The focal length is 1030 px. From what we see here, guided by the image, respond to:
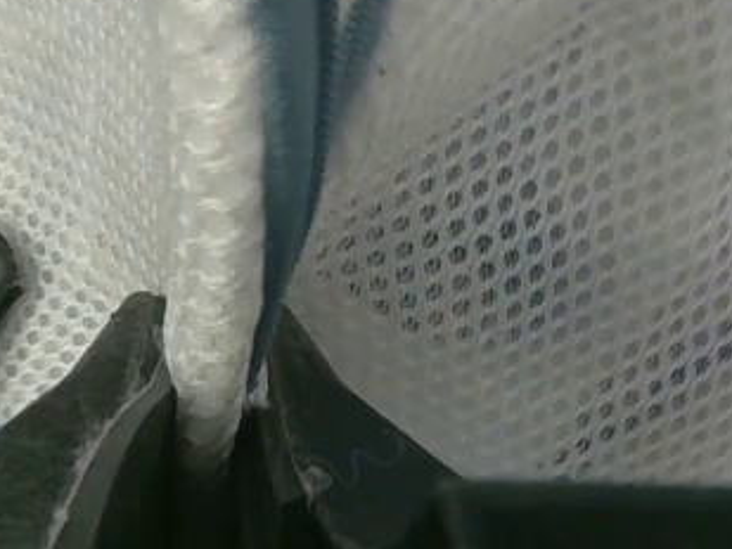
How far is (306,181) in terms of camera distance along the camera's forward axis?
107mm

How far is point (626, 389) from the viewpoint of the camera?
6.51 inches

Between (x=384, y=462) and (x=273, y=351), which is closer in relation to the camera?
(x=384, y=462)

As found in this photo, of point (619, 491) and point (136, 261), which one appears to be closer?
point (619, 491)

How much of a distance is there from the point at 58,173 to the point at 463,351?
6.9 cm

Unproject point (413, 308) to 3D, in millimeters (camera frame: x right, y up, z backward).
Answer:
(6, -5, -149)

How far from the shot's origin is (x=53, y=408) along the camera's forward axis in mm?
96

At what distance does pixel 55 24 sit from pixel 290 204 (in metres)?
0.067

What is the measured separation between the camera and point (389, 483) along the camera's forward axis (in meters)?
0.082

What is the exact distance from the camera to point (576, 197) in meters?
0.151

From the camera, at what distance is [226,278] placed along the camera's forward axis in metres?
0.105

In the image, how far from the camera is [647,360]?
16.5cm

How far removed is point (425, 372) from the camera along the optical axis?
5.99 inches

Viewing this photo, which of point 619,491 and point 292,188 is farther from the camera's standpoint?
point 292,188

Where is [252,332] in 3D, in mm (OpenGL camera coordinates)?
(-12, -6, -108)

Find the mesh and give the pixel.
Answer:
(605, 169)

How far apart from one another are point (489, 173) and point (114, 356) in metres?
0.060
